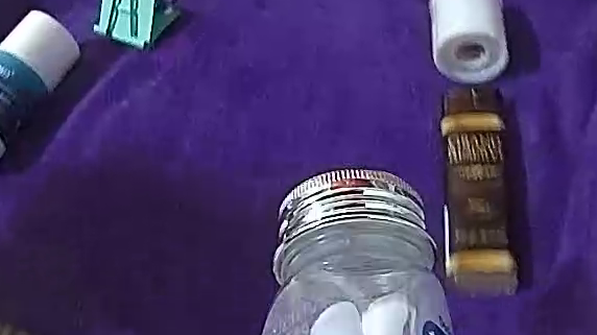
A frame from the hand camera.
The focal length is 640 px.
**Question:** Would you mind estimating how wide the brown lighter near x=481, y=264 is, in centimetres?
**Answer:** My estimate is 2.1 cm.

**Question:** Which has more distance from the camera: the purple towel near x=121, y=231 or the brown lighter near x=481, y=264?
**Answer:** It would be the purple towel.

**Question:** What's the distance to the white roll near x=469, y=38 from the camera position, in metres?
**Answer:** About 0.229 m from the camera.

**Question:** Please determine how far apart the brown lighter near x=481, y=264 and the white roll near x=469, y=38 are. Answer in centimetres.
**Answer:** I'd say 8.8 cm.

